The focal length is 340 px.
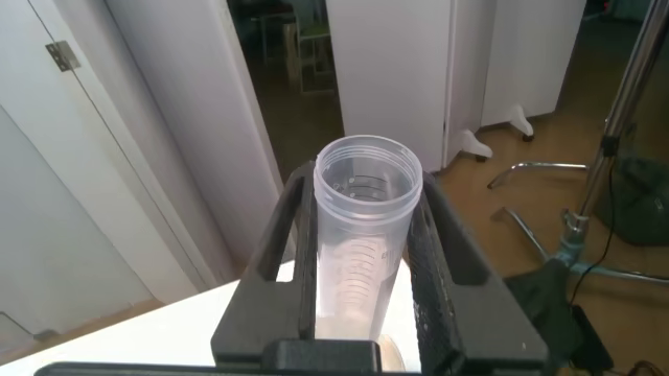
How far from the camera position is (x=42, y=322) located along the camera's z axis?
1.13 metres

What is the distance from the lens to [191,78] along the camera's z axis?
2.611 feet

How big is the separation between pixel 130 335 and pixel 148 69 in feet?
2.33

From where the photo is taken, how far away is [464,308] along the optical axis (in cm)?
7.3

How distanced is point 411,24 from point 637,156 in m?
0.84

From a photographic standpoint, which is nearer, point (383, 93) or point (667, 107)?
point (383, 93)

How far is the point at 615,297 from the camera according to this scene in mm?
953

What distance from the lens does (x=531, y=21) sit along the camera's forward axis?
4.548ft

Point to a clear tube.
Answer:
[365,240]

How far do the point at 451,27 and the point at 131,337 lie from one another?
3.804 ft

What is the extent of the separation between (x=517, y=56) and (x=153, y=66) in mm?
1445

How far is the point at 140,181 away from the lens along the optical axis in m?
0.71

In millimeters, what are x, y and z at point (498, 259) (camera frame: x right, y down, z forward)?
(551, 225, 1121)

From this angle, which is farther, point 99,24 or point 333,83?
point 333,83

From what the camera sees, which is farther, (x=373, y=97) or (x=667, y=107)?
(x=667, y=107)

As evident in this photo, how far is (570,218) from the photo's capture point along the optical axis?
0.81m

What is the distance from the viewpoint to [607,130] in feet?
2.13

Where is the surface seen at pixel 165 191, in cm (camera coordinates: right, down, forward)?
(-37.4, 0.0, 76.0)
